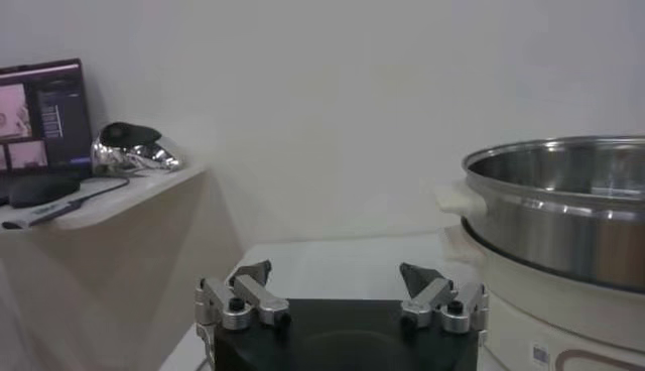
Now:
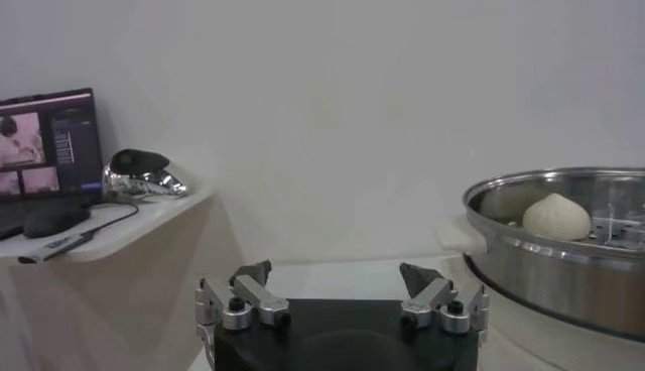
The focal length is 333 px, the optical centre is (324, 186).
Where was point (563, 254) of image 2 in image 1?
[566, 208]
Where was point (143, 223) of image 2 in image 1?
[134, 193]
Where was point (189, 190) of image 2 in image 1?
[182, 164]
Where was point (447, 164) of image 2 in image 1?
[445, 140]
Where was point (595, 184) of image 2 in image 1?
[595, 154]
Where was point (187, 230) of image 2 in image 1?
[181, 206]
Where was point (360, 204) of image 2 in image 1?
[356, 180]
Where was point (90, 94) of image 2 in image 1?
[77, 64]
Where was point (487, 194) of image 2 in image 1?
[487, 162]
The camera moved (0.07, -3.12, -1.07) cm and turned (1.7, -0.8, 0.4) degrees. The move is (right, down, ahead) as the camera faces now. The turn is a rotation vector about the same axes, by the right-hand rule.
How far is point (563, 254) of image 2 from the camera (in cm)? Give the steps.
In image 1: (566, 208)
Lens distortion: small
With the camera's turn undone = (566, 208) rotated by (-1.7, 0.8, -0.4) degrees = (574, 216)
Shift in y = 216 - 254 = -38 px
Pixels from centre = 216 - 186 = 30 px
Depth = (focal length × move down - pixels from centre × move ahead) / shift = (333 × (-3.12) - 30 × (-1.07)) / (-38) = (-1038.96 - (-32.1)) / (-38) = -1006.86 / (-38) = 26.5 cm
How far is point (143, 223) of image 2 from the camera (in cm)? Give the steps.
In image 1: (134, 193)
Lens distortion: small
With the camera's turn undone = (134, 193) rotated by (-1.7, 0.8, -0.4) degrees = (140, 204)
Shift in y = 204 - 223 = -19 px
Pixels from centre = 204 - 186 = 18 px
Depth = (focal length × move down - pixels from centre × move ahead) / shift = (333 × (-3.12) - 18 × (-1.07)) / (-19) = (-1038.96 - (-19.26)) / (-19) = -1019.7 / (-19) = 53.7 cm
